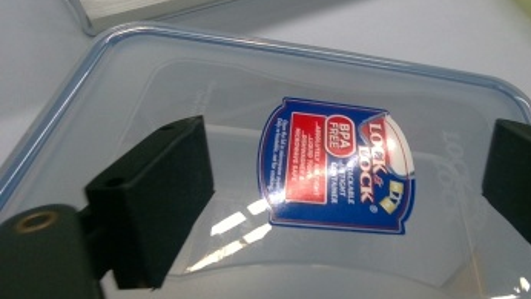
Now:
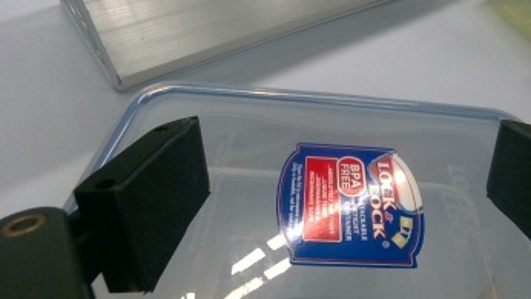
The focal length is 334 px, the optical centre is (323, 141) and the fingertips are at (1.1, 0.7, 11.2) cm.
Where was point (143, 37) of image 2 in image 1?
out of view
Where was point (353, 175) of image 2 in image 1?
[343, 135]
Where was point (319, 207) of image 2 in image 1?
[304, 166]
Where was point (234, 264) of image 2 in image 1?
[212, 226]
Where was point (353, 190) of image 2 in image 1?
[342, 151]
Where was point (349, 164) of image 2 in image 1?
[338, 123]
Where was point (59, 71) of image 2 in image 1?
[16, 6]
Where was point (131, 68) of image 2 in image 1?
[102, 9]
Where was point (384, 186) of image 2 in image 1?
[375, 148]
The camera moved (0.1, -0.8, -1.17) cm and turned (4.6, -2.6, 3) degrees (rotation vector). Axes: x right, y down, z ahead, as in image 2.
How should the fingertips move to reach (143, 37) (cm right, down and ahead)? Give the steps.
Same point in image 1: out of view, so can't triangulate
Depth by eye ≈ 26.5 cm
Right of the camera ≈ -14.5 cm
Down from the camera ≈ -8.4 cm
From the fingertips = (right, down, depth) − fingertips = (-14.5, -8.4, 26.5) − (1.1, 0.7, 11.2) = (-15.6, -9.1, 15.3) cm
Between the fingers? no
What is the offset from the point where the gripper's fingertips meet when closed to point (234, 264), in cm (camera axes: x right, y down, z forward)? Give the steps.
Same point in image 1: (212, 226)
Lens distortion: small
Corrected for the turn = (212, 226) rotated by (-4.6, 2.6, -3) degrees = (231, 259)
Parallax in y = 259 − 264 = -5 px, too small to triangulate
Depth by eye ≈ 17.2 cm
Right of the camera = (x − centre x) × depth ÷ focal length = (234 − 323) × 17.2 ÷ 334 = -4.6 cm
Down from the camera = (y − centre y) × depth ÷ focal length = (264 − 141) × 17.2 ÷ 334 = 6.3 cm
From the fingertips = (right, down, depth) − fingertips = (-4.6, 6.3, 17.2) − (1.1, 0.7, 11.2) = (-5.7, 5.6, 6.0) cm
Between the fingers? no
